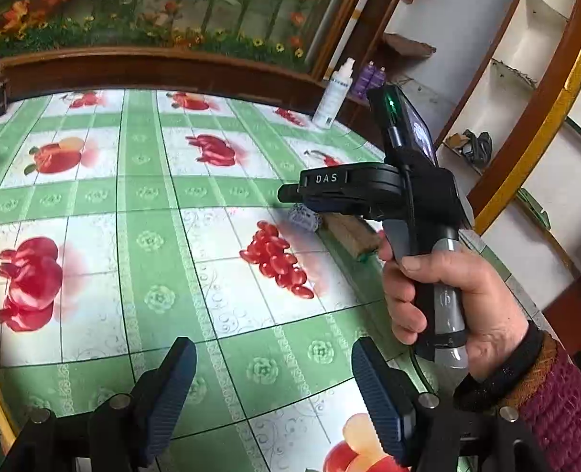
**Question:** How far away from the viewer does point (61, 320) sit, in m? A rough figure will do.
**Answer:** 0.14 m.

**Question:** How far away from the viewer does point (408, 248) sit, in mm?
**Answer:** 203 mm.

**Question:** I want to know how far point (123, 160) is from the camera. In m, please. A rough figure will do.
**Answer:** 0.29 m.

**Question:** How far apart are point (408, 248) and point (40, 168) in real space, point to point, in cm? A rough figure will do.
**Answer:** 37 cm.

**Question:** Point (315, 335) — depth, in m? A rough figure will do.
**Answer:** 0.22 m.

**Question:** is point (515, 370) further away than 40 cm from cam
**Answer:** No.

